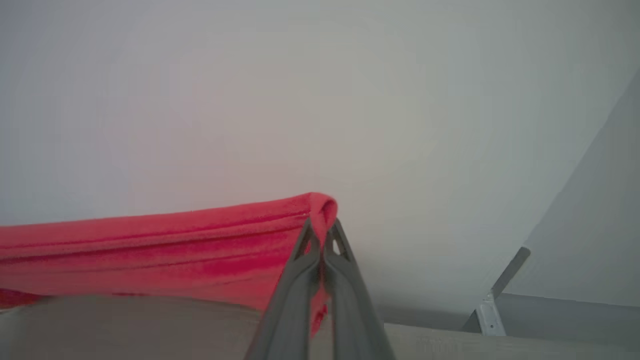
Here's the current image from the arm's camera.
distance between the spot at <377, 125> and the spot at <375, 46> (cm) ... 7.1
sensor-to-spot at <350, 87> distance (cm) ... 23.4
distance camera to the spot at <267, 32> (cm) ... 21.7
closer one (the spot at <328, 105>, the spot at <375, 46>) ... spot at <375, 46>
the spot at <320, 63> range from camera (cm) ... 22.4
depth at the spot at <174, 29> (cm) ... 23.2
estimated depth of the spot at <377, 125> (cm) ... 25.2
